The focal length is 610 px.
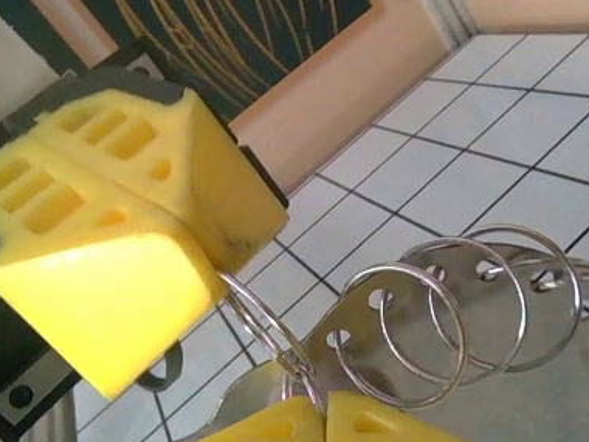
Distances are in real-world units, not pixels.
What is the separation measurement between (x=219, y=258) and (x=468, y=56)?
77.2 centimetres

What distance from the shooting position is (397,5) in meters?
0.845

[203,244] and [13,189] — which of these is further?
[13,189]

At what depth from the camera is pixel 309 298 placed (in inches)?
23.42

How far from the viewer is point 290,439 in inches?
3.04

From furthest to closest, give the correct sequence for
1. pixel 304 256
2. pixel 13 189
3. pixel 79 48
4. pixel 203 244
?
pixel 79 48 → pixel 304 256 → pixel 13 189 → pixel 203 244

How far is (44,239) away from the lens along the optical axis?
9.9 cm

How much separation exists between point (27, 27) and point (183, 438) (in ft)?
1.578

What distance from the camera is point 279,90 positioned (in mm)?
816

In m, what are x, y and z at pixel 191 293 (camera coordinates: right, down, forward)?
(-0.016, 0.011, 0.095)

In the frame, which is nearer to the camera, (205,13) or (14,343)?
(14,343)

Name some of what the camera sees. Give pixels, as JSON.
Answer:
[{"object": "keys", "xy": [546, 400]}, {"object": "thin wire keyring", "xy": [267, 331]}]

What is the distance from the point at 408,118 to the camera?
765 millimetres

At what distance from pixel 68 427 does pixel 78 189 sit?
0.659 meters

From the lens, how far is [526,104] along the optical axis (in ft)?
2.055

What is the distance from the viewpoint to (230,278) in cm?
9.6

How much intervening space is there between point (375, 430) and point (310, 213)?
0.650 m

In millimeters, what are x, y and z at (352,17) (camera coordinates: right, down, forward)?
(80, -277, 827)
